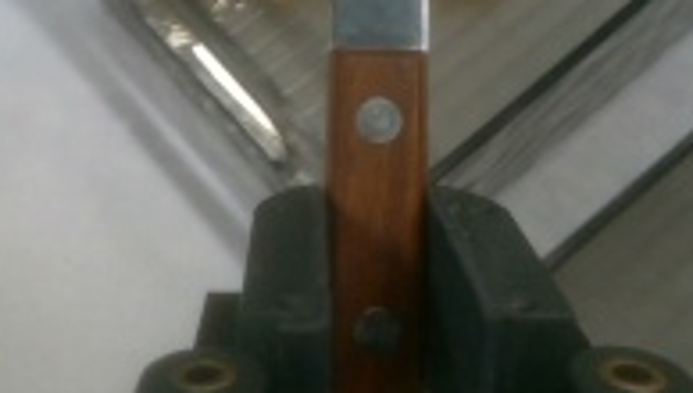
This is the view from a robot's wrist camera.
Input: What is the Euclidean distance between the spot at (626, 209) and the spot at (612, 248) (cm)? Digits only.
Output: 1.4
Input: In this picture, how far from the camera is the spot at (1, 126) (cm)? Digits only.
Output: 25.4
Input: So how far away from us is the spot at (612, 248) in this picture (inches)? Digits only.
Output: 9.3
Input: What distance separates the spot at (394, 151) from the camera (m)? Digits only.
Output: 0.090
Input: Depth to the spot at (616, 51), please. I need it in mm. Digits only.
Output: 205
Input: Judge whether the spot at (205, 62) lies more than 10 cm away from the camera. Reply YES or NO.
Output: YES
